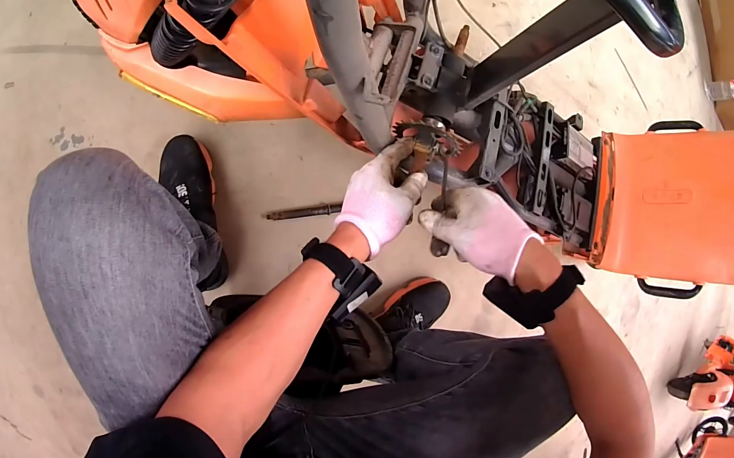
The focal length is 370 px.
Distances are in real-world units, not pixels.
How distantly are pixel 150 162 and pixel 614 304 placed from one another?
1.246m

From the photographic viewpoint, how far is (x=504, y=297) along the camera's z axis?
1.122 feet

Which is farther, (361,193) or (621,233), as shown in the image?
(621,233)

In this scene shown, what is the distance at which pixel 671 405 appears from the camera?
1.314 metres

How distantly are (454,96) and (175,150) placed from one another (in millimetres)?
420

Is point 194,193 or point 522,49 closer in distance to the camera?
point 522,49

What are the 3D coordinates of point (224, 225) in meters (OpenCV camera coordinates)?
(-0.246, -0.003, 0.598)

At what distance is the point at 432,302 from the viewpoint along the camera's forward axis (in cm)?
67.9

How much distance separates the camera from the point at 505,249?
29.2 cm

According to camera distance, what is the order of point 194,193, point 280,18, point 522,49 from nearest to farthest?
1. point 280,18
2. point 522,49
3. point 194,193

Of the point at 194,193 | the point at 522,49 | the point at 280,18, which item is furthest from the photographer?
the point at 194,193

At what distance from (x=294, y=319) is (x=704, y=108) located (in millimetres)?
1824

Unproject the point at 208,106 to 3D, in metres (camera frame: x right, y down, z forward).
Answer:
(-0.172, -0.127, 0.349)

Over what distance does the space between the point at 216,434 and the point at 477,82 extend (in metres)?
0.435

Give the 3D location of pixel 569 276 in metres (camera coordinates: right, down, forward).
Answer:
(0.176, 0.045, 0.283)

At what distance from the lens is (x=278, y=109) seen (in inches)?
14.25

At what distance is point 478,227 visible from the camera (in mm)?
310

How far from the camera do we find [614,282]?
0.913 metres

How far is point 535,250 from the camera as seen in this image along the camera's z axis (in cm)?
28.8

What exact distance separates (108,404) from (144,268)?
129mm

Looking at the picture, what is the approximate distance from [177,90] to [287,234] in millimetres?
337

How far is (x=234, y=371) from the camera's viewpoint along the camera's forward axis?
10.39 inches
